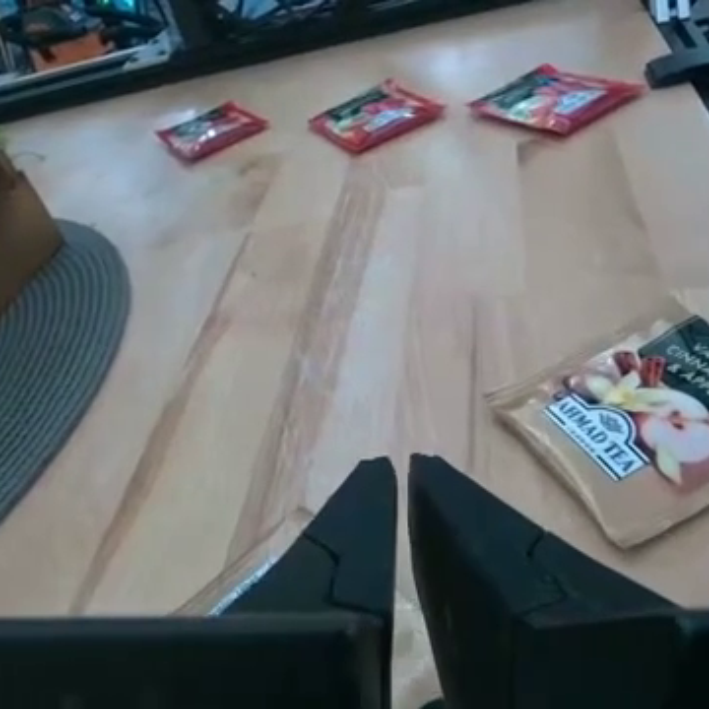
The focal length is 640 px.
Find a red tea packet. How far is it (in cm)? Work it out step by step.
Location: (195, 138)
Opposite edges: (169, 149), (253, 114)
Size in the image = √((253 - 169)² + (149 - 114)²) = 91 px
Real size ≈ 6.6 cm
Depth = focal length × real size / size in the image = 640 × 6.6 / 91 = 46.4 cm
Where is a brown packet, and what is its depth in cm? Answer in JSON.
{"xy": [668, 414], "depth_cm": 17.9}
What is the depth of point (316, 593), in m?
0.06
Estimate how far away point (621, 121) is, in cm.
32.1
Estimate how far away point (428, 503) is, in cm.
8.8
